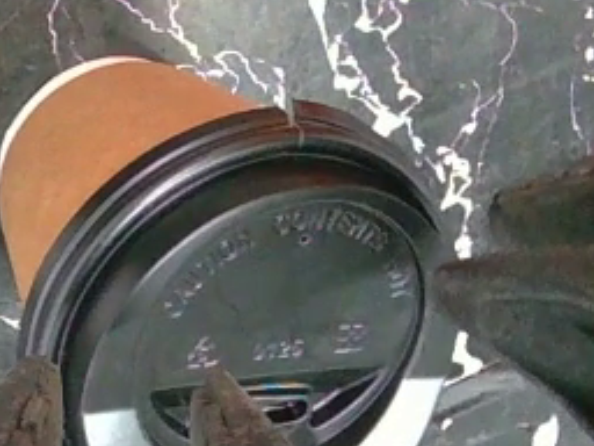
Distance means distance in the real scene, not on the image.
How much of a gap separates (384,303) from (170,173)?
0.048m

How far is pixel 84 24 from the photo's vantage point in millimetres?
245

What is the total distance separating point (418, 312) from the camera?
0.190 m

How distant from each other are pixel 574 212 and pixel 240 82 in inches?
4.85

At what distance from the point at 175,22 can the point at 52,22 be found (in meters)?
0.032

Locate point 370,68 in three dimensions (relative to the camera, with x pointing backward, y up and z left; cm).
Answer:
(-29.1, 4.3, -1.9)

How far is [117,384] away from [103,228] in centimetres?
2.7

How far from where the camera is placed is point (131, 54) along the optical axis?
254 mm

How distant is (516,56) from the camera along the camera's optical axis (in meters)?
0.313

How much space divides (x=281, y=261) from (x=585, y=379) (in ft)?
0.164

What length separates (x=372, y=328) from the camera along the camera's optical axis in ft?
0.612

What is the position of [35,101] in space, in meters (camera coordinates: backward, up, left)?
(-0.246, 0.031, 0.066)

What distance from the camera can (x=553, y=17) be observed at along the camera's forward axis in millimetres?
314

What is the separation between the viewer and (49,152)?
0.211 meters

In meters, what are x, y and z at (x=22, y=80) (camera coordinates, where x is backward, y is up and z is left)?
(-0.243, 0.036, 0.069)

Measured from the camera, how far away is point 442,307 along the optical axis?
6.90 inches

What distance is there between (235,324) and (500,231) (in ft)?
0.169

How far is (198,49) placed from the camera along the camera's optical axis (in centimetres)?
26.3
